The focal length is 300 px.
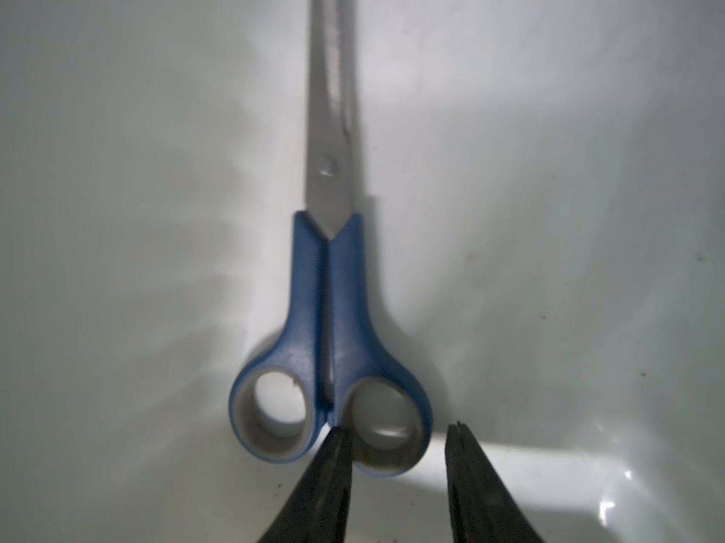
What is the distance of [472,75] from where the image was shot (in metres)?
0.08

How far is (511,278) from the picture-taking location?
90 mm

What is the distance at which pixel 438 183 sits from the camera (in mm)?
87

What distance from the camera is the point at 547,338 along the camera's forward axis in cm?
9.2

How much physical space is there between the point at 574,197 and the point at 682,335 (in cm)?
5.1

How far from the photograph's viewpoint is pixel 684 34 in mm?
68

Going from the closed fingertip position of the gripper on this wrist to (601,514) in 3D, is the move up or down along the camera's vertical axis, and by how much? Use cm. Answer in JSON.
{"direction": "down", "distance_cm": 3.4}

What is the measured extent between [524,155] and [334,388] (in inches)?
3.39

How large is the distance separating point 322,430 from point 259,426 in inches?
0.92

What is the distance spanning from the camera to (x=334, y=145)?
86mm

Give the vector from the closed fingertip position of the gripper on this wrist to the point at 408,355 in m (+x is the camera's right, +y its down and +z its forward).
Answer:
(0.006, -0.023, 0.009)

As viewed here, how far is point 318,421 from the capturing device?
0.10 metres

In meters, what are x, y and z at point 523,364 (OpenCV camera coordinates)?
(0.053, 0.028, 0.096)

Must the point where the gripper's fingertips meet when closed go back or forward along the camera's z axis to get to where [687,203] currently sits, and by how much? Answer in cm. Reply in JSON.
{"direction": "back", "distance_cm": 2.0}

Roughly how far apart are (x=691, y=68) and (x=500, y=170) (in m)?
0.05

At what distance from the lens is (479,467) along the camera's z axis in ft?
0.24

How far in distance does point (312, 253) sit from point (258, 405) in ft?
0.20

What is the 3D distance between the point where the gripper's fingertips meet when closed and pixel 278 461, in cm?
4.3

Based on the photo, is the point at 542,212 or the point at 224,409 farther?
the point at 224,409

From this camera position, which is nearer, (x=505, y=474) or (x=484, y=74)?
(x=484, y=74)

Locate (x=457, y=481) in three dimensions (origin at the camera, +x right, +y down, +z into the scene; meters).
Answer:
(0.024, 0.049, 0.075)

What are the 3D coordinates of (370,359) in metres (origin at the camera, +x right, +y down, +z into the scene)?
(0.003, 0.025, 0.094)

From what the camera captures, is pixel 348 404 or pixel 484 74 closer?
pixel 484 74

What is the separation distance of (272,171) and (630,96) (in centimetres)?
10.1

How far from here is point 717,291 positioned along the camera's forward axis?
0.08 m
